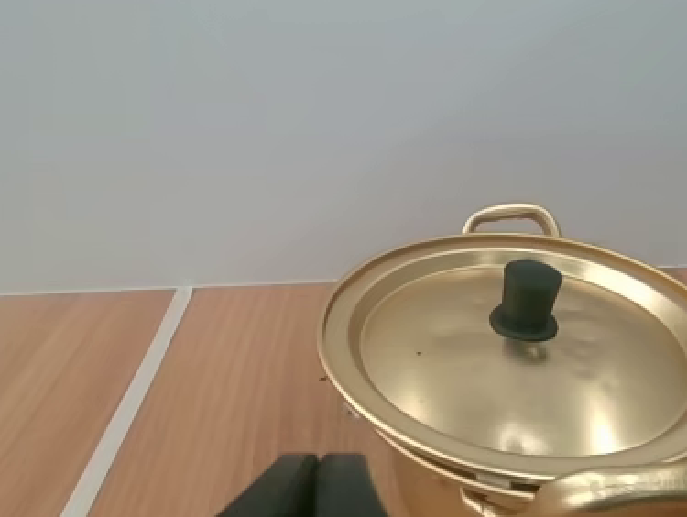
What's the spatial distance between the black knob at <526, 299> and the spot at pixel <537, 279>, in m?
-> 0.009 m
Distance of the spot at pixel <77, 451> from the lens?
A: 0.360 m
B: 0.121 m
C: 0.209 m
D: 0.619 m
-> A
What's the straight distance from the spot at pixel <77, 451> over to the spot at pixel <185, 319>?
A: 0.130 m
B: 0.063 m
C: 0.268 m
D: 0.030 m
-> A
How distant is the spot at pixel <488, 226> from the spot at pixel <676, 44>?
A: 0.725 m
B: 0.159 m
C: 0.074 m
D: 0.339 m
-> B
